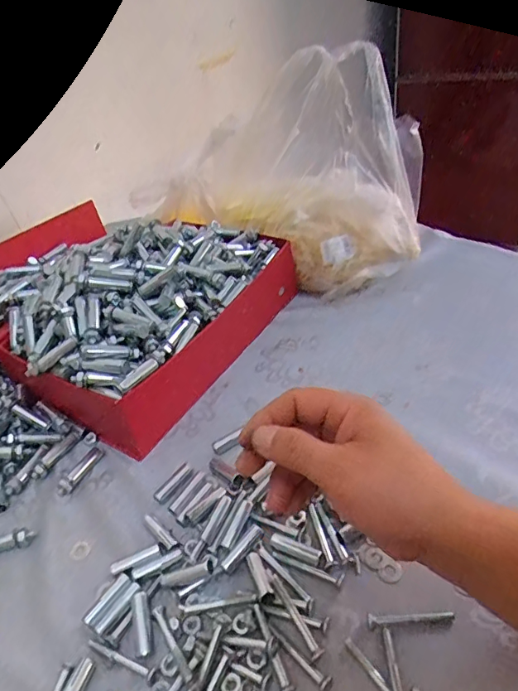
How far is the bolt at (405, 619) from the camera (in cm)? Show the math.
Edges: (367, 621), (454, 618)
True span ≈ 5.8 cm
Span in pixels = √((454 - 367)² + (621 - 618)²) = 87 px
Focal length ≈ 490 px
Distance from the camera = focal length × true span / span in pixels = 490 × 5.8 / 87 = 32.7 cm
